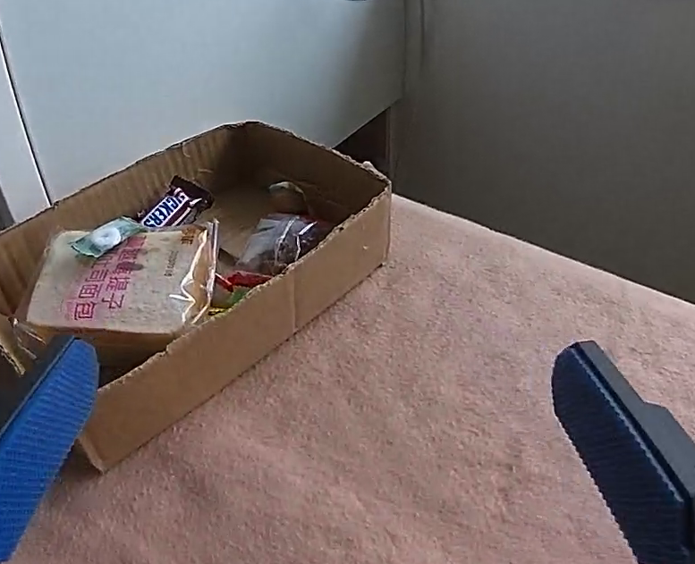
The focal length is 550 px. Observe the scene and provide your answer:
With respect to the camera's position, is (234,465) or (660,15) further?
(660,15)

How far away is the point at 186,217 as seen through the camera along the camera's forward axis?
15.04 inches

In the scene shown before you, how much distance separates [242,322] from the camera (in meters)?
0.292

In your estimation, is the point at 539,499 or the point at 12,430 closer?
the point at 12,430

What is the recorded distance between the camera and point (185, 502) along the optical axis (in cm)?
26.0

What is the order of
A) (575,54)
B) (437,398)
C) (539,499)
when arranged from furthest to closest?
(575,54)
(437,398)
(539,499)

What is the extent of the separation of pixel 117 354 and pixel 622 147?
0.714 metres

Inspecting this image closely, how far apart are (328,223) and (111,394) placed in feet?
0.698

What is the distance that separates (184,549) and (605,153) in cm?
74.2

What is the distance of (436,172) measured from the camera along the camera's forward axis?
3.073ft

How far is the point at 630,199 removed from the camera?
75.1 centimetres

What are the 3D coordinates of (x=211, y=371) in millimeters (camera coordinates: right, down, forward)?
(-73, 50, 293)

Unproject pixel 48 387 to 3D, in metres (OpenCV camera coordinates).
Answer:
(-0.053, 0.021, 0.089)

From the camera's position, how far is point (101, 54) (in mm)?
399

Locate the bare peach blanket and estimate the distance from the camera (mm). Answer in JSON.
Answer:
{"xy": [453, 515], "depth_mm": 259}

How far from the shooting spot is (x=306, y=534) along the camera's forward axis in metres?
0.251

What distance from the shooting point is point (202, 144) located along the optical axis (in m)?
0.423

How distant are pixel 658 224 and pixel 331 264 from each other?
2.093 feet
